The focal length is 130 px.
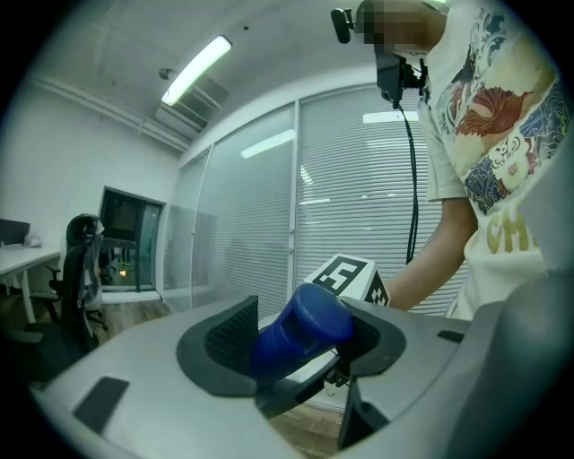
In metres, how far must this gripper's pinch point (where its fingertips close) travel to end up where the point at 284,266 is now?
0.810

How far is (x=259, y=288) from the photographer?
962 millimetres

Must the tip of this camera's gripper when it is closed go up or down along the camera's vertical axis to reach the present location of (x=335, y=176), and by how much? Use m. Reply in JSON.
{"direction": "up", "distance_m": 0.416}

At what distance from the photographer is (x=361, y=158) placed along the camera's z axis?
789 mm

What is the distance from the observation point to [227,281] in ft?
3.695

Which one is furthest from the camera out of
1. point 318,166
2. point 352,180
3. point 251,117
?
point 251,117

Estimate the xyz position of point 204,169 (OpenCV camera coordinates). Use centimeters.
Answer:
(-126.2, -88.0, 169.2)

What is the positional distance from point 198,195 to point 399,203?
2112 mm

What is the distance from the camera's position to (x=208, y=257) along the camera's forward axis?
1301 millimetres

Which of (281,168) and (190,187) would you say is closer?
(281,168)

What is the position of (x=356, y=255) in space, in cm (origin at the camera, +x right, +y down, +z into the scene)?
(38.1, 15.1, 73.1)

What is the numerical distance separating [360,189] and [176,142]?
3.460 meters

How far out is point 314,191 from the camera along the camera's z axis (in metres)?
0.906

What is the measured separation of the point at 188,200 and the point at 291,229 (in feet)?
5.975

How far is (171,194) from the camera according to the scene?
88.62 inches

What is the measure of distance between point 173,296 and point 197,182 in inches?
73.18

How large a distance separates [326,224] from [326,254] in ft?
0.608

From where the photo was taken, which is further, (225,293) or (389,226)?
(225,293)

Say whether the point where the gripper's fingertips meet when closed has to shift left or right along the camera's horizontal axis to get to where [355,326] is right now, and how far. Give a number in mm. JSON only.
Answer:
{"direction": "right", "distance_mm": 35}

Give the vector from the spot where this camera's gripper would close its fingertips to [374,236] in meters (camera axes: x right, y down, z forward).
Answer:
(0.470, -0.017, 0.592)

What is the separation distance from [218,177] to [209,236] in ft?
2.338

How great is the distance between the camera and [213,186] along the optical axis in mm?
1461

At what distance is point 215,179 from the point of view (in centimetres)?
146.9

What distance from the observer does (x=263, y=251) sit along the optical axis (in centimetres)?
99.6

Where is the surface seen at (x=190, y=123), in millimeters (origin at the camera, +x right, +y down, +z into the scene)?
(-2025, -2170, 1950)

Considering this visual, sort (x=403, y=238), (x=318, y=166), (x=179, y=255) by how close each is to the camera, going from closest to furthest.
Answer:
(x=403, y=238), (x=318, y=166), (x=179, y=255)

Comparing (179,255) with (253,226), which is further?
(179,255)
